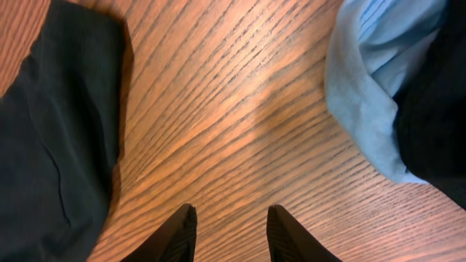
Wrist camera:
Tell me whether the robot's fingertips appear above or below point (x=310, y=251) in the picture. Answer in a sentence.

The robot's fingertips appear above point (x=310, y=251) in the picture.

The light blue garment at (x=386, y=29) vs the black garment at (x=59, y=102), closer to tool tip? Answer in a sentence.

Out of the light blue garment at (x=386, y=29) and the black garment at (x=59, y=102), the TCP is closer to the light blue garment.

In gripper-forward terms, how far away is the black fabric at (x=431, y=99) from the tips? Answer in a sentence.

Along the tool axis, the black fabric at (x=431, y=99) sits beyond the tool tip by 1.2 inches.

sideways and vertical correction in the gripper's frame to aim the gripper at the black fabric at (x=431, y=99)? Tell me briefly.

Go 3.6 inches to the right and 1.6 inches up.

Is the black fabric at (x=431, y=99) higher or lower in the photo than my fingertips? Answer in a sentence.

The black fabric at (x=431, y=99) is higher in the photo.

